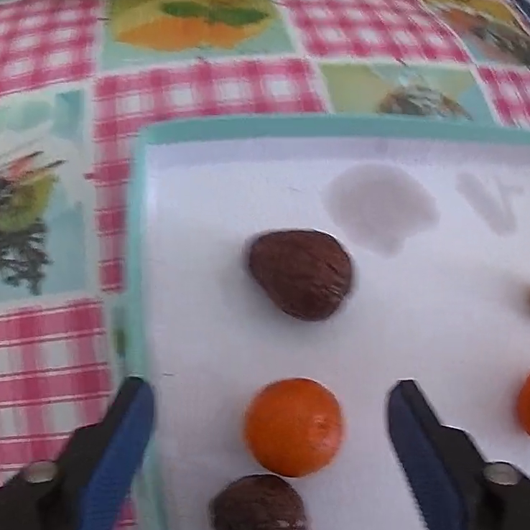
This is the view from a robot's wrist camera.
* **front-most of the tangerine at (292, 425), the white tray:** the tangerine
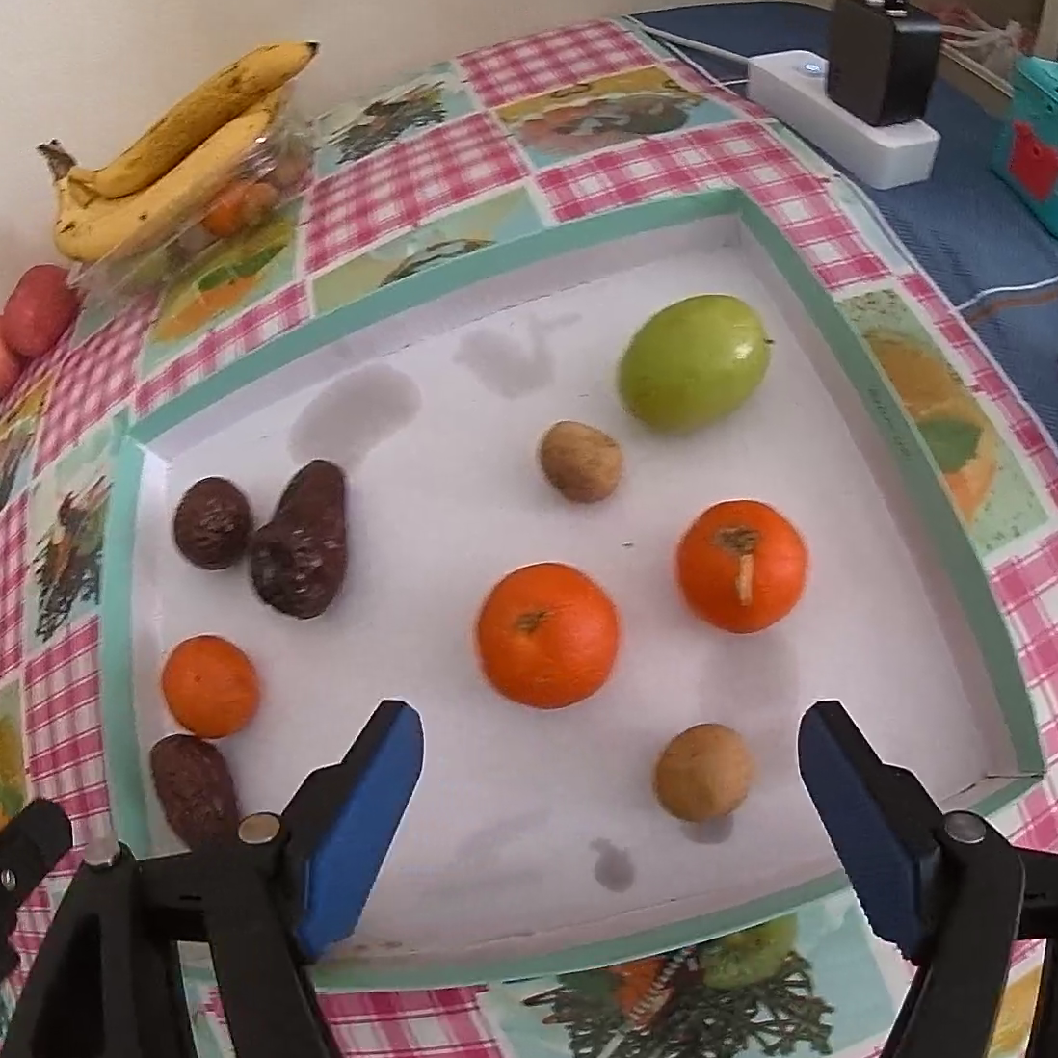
* **front-most of the tray at (537, 854), the white power strip at (885, 158):** the tray
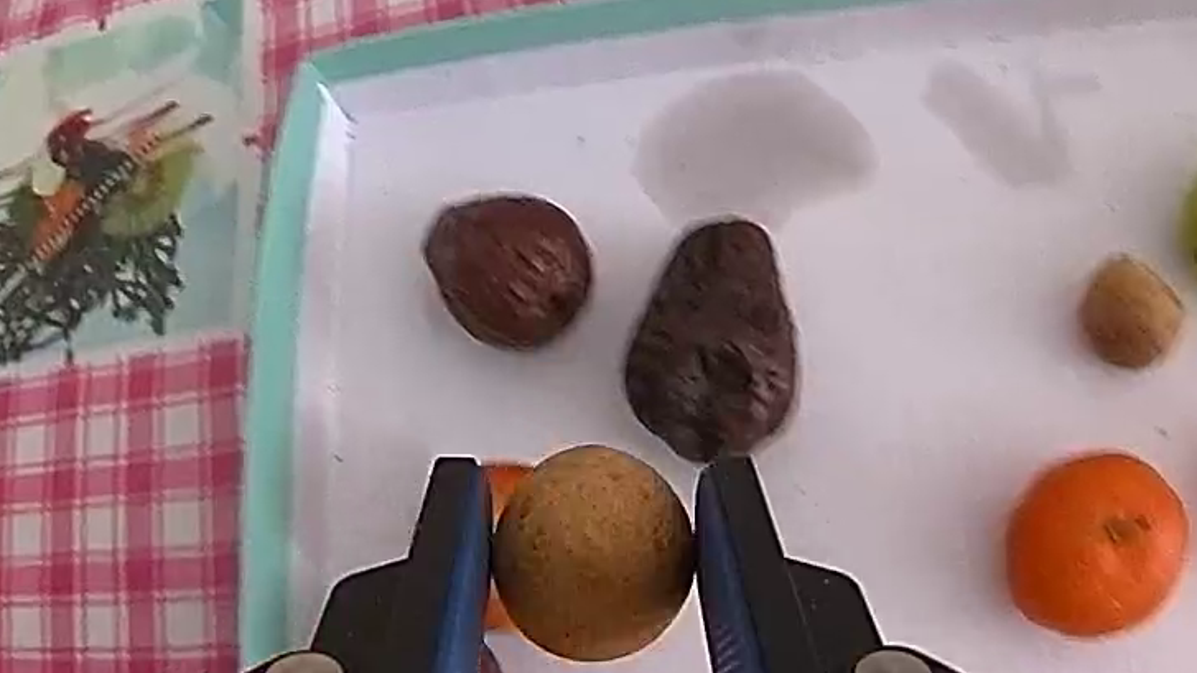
* **front-most of the orange at (1102, 527), the small brown round fruit at (590, 542):** the small brown round fruit
